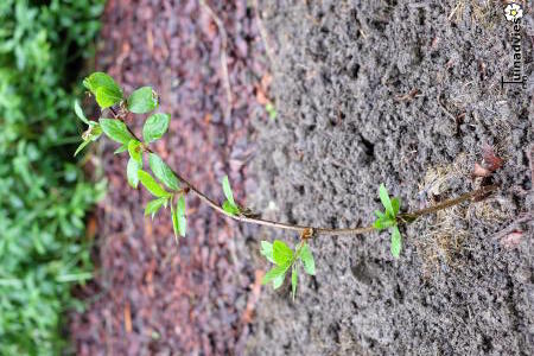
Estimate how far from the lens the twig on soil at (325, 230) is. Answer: In this image, the depth of the twig on soil at (325, 230) is roughly 67 cm.
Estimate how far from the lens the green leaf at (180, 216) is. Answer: In this image, the depth of the green leaf at (180, 216) is roughly 67 cm.
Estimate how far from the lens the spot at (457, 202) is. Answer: In this image, the depth of the spot at (457, 202) is roughly 68 cm.
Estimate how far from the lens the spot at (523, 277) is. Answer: In this image, the depth of the spot at (523, 277) is roughly 65 cm.
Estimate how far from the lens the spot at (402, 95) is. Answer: In this image, the depth of the spot at (402, 95) is roughly 74 cm.
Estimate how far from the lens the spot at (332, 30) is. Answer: In this image, the depth of the spot at (332, 30) is roughly 83 cm.
